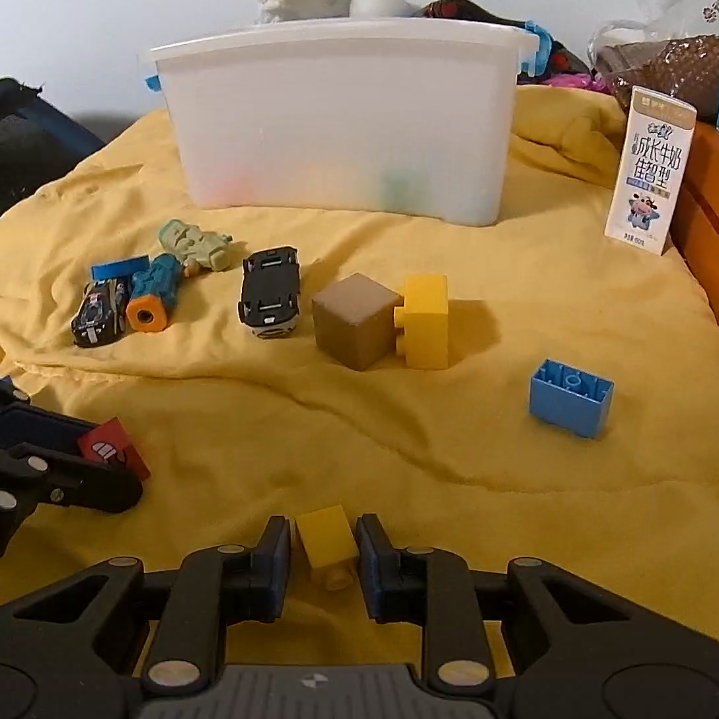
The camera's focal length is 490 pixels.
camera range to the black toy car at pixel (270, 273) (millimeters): 241
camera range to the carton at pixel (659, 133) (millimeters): 225
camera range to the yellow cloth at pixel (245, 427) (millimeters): 191
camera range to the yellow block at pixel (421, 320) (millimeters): 195
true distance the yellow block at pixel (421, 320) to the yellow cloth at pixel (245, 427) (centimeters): 8
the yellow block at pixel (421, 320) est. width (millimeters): 22
